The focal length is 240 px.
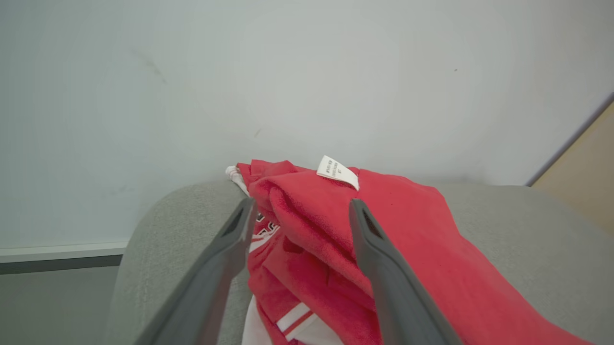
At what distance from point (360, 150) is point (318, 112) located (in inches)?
5.42

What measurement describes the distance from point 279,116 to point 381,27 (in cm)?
20.3

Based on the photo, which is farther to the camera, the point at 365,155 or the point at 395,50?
the point at 365,155

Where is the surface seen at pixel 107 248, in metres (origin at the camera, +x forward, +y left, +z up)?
(0.448, 0.392, -0.116)

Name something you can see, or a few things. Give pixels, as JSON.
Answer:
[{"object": "seat", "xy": [159, 239]}]

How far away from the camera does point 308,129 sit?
0.420 m

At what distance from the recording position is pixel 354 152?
19.26 inches

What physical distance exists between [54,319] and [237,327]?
475mm

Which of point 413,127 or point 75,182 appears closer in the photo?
point 75,182

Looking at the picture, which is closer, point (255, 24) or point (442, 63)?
point (255, 24)

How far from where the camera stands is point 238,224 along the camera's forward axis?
3.52 inches

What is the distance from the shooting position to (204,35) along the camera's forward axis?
11.30 inches

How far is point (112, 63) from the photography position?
27.6 centimetres

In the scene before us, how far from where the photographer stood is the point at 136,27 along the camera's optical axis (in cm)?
26.1

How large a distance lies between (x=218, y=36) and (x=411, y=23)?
11.33 inches

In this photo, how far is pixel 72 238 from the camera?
421 mm

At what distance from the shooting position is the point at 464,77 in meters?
0.444

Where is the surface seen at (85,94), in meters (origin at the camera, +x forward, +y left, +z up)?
(0.287, 0.284, 0.124)
